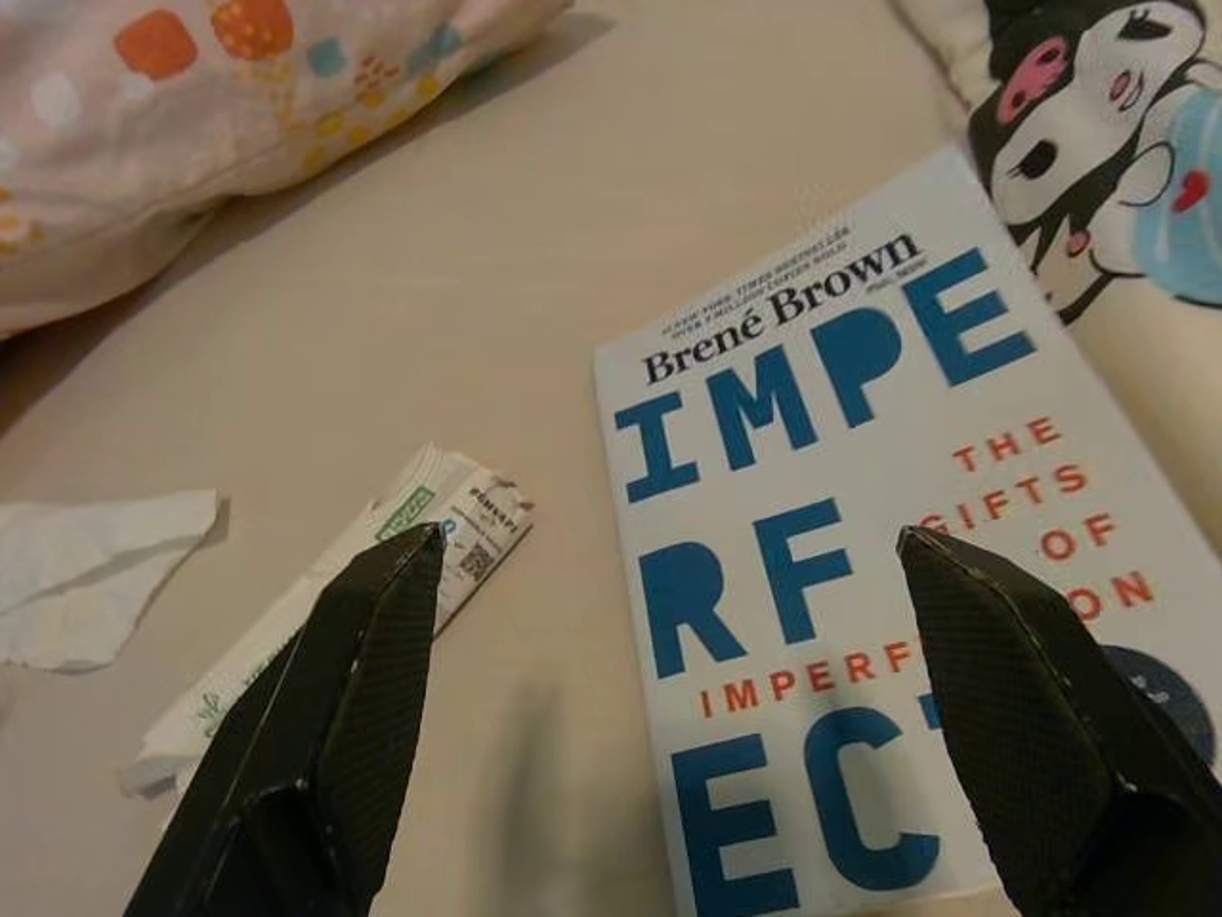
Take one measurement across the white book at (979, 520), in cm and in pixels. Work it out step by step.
Real span ~ 14.2 cm
Edges: (626, 576), (1171, 491)
Span in pixels = sqrt((1171 - 626)**2 + (576 - 491)**2) = 552 px
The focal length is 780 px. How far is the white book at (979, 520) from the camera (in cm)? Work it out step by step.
Distance = focal length * real span / span in pixels = 780 * 14.2 / 552 = 20.1 cm
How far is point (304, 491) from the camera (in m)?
0.284
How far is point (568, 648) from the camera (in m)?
0.233
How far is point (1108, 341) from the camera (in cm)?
25.5
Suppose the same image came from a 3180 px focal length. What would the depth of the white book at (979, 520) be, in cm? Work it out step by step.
Distance = focal length * real span / span in pixels = 3180 * 14.2 / 552 = 81.8 cm
